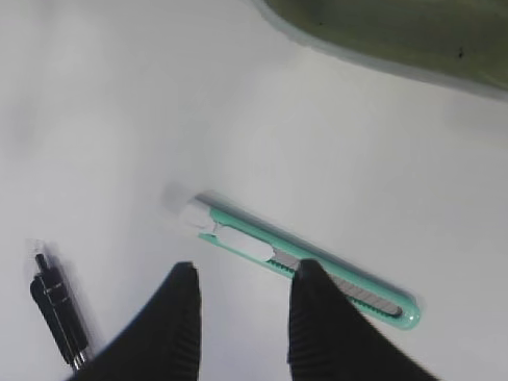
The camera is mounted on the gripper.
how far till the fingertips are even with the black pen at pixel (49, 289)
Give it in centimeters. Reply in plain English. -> The forward offset of the black pen at pixel (49, 289) from the gripper's fingertips along the tool axis is 10.3 centimeters.
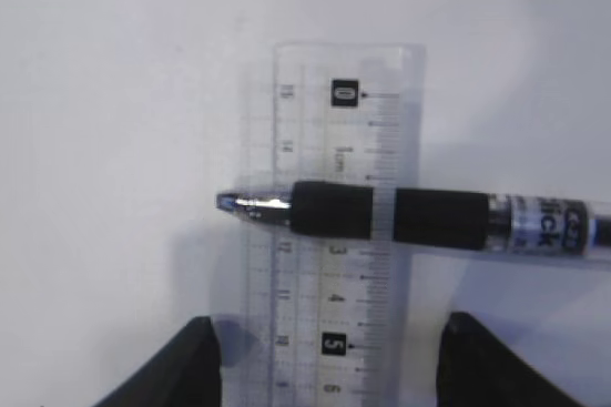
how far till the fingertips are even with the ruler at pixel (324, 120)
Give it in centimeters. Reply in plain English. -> The forward offset of the ruler at pixel (324, 120) from the gripper's fingertips along the tool axis is 1.1 centimeters.
